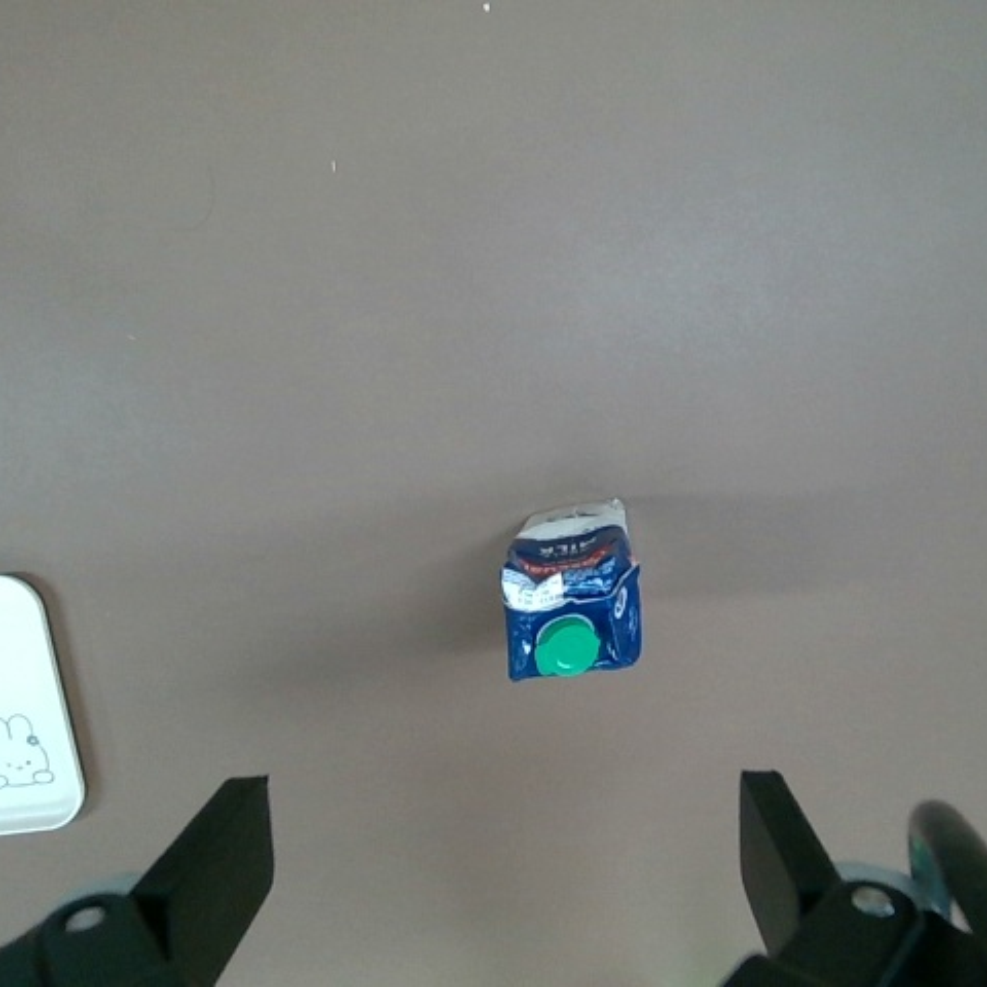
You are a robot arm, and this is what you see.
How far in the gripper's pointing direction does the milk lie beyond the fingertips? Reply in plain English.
The approach depth from the fingertips to the milk is about 253 mm.
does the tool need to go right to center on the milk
yes
